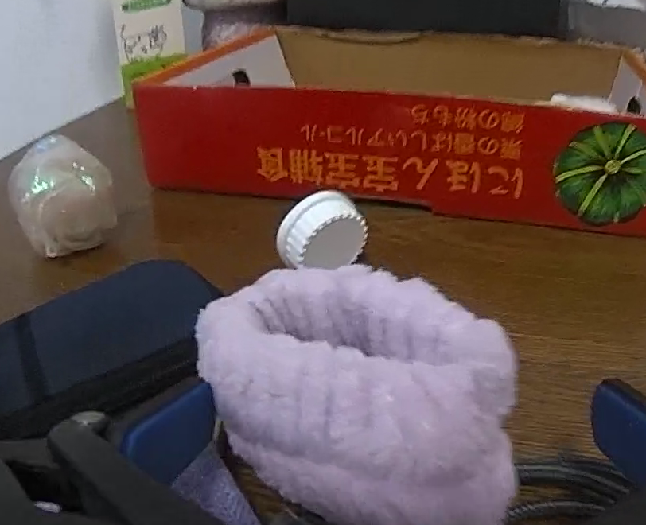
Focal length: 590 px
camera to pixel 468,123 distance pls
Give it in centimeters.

29.3

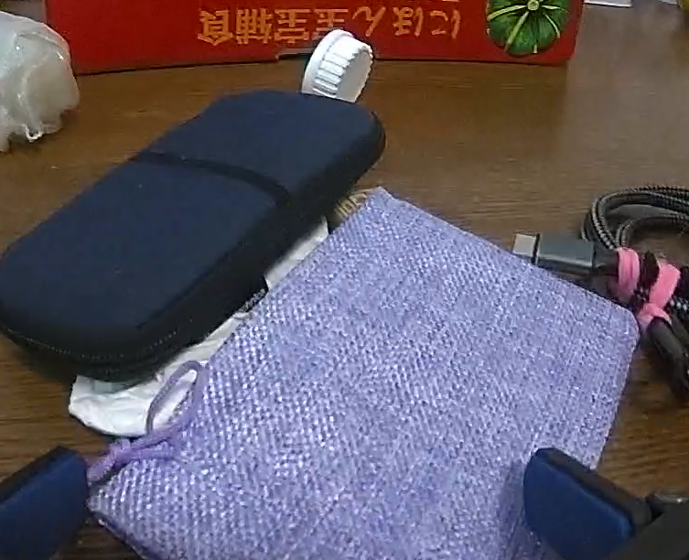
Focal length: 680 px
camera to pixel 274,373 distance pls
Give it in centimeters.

15.7

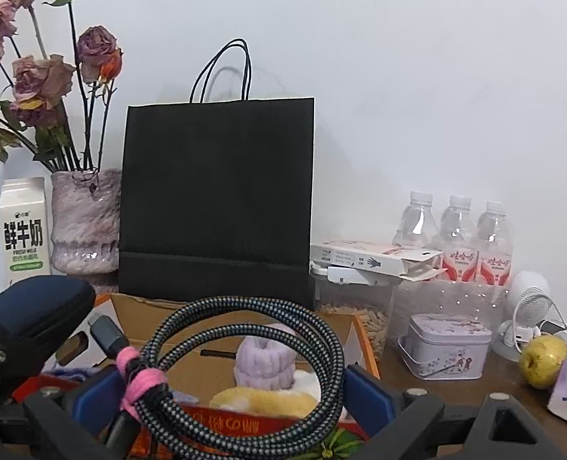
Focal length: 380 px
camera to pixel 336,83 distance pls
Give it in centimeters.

54.2

